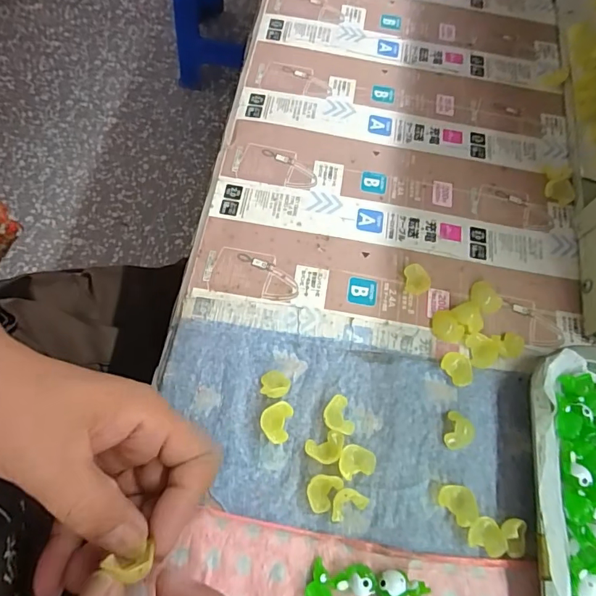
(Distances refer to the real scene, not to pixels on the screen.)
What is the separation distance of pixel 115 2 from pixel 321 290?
1670 mm

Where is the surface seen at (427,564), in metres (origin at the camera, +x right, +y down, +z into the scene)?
(0.074, 0.151, 0.256)

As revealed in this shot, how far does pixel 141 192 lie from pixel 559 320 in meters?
1.122

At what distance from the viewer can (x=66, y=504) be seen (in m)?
0.181

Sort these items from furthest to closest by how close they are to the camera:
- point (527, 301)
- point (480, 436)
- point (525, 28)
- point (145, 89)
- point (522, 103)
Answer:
point (145, 89) > point (525, 28) > point (522, 103) > point (527, 301) > point (480, 436)

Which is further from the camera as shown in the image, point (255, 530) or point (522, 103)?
point (522, 103)

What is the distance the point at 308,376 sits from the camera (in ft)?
0.959

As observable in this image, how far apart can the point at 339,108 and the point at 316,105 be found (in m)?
0.020

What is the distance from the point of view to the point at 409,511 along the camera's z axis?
0.871 ft

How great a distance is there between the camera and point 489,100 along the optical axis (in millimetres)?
405

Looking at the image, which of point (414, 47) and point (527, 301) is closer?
point (527, 301)

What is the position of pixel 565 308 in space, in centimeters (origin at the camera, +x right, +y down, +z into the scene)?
(19.6, 0.7, 33.0)

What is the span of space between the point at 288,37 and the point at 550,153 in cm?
25.6

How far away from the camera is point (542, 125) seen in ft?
1.306

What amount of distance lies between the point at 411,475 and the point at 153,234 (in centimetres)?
102.4

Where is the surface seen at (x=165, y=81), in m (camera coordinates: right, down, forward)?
(-0.407, -0.664, 1.378)

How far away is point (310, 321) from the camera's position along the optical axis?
308mm

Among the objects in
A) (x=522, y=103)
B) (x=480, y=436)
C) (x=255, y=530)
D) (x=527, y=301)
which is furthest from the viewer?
(x=522, y=103)

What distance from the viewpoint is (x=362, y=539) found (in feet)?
0.847

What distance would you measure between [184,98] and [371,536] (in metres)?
1.373

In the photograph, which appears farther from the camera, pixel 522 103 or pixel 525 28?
pixel 525 28

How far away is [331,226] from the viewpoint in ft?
1.113

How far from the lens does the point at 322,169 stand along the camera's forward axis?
0.360m
